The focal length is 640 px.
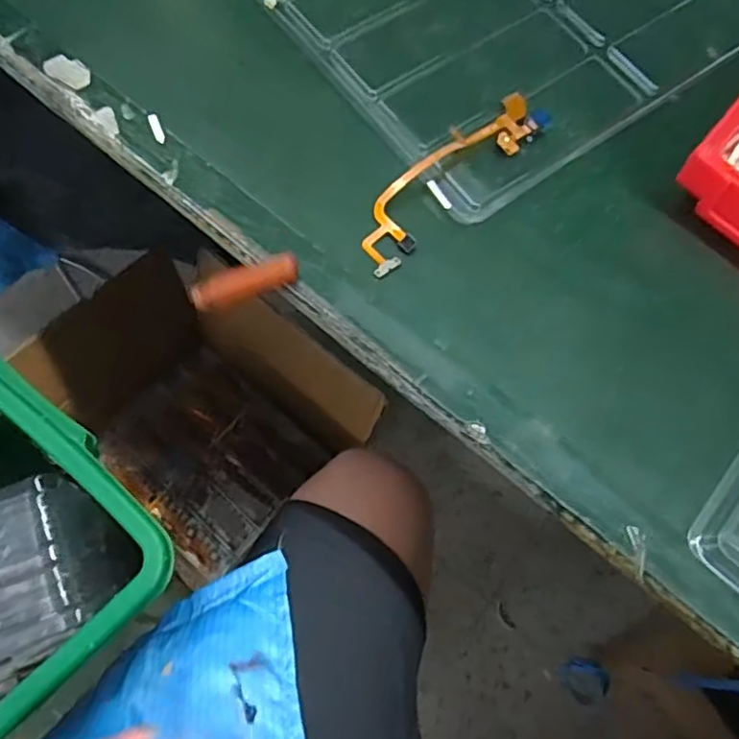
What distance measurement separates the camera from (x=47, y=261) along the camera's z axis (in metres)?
0.639

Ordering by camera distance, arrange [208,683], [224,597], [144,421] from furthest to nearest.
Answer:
[144,421] → [224,597] → [208,683]

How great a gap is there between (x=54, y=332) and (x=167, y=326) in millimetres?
151

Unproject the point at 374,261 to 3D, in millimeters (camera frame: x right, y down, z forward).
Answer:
(2, -50, 300)

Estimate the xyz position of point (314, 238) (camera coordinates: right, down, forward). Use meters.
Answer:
(-0.026, -0.062, 0.304)

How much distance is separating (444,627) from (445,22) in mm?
806

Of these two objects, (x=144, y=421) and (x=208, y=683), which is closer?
(x=208, y=683)

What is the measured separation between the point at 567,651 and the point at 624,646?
8.2cm

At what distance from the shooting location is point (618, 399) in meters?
0.282

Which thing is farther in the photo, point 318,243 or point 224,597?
point 224,597

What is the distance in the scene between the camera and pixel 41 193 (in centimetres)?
60.7

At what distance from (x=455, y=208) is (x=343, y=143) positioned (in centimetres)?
6.8

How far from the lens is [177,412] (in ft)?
2.915

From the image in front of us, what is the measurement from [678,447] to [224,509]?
0.671 metres

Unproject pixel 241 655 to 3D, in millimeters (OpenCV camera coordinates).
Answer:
(-79, 176, 397)

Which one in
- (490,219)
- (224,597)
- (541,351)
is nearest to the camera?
(541,351)

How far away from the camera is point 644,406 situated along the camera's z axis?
0.285 m

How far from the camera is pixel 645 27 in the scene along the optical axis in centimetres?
37.1

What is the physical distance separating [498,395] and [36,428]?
0.288 meters

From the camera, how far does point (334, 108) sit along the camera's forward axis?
1.102 ft

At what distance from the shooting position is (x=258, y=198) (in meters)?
0.311

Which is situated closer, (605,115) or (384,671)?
(605,115)

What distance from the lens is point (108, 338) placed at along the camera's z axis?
2.520 feet
